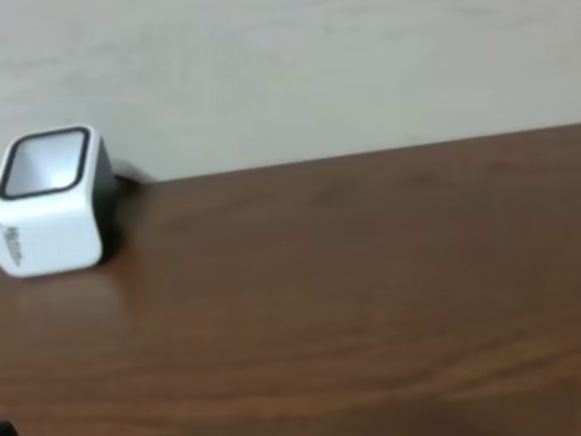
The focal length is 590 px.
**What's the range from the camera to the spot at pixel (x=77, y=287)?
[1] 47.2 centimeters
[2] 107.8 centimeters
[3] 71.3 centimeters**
1

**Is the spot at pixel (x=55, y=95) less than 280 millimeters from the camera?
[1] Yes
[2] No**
2

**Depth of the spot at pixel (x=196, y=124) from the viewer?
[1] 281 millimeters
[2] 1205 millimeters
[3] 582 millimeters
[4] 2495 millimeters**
3

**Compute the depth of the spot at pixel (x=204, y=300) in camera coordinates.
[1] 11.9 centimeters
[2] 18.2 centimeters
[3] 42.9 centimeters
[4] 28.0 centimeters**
3

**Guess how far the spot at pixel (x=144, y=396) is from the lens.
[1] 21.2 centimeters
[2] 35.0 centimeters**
2

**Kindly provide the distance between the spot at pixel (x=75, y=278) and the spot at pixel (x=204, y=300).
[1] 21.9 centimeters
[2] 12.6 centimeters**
2

